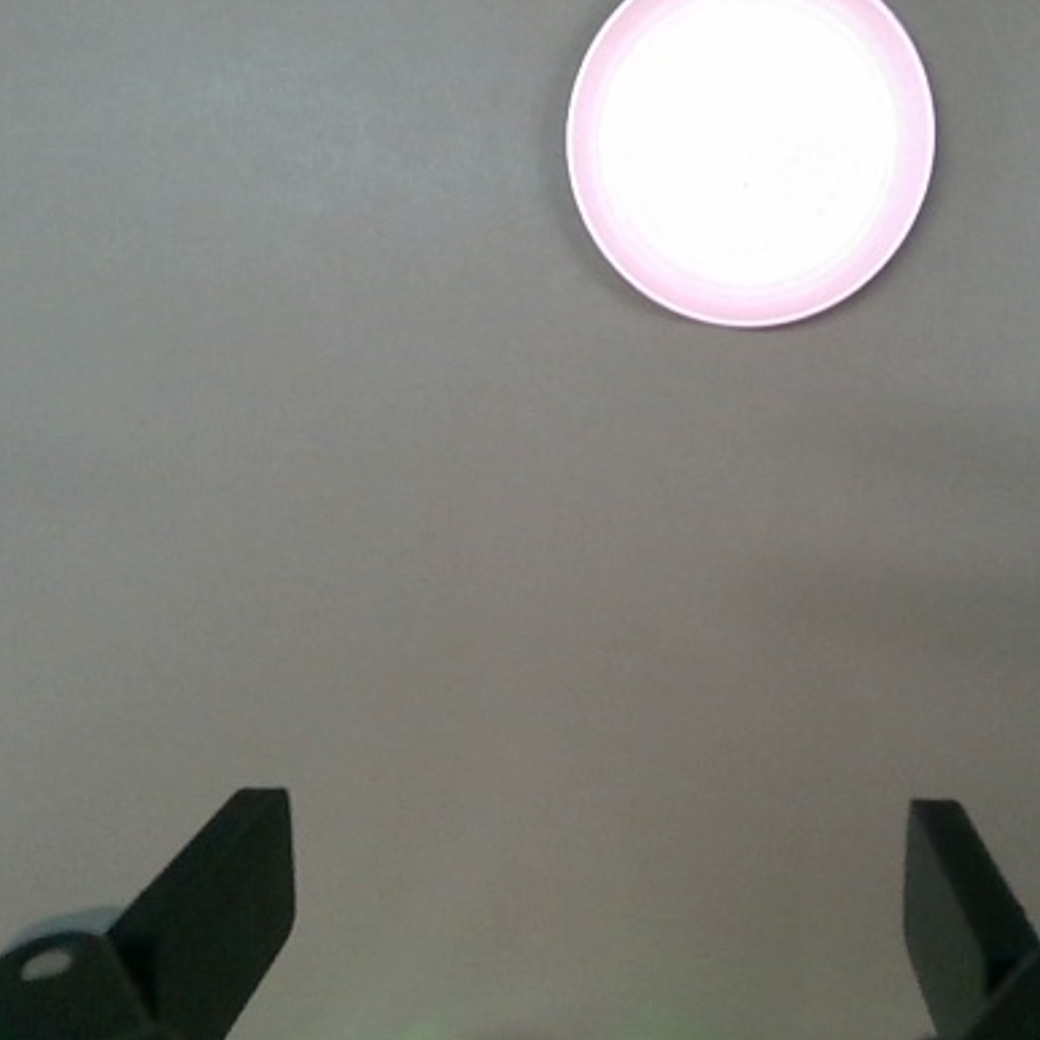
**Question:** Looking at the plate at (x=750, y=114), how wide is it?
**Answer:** Maybe 19.8 centimetres.

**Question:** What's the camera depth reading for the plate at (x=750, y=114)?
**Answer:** Somewhere near 57.8 centimetres.

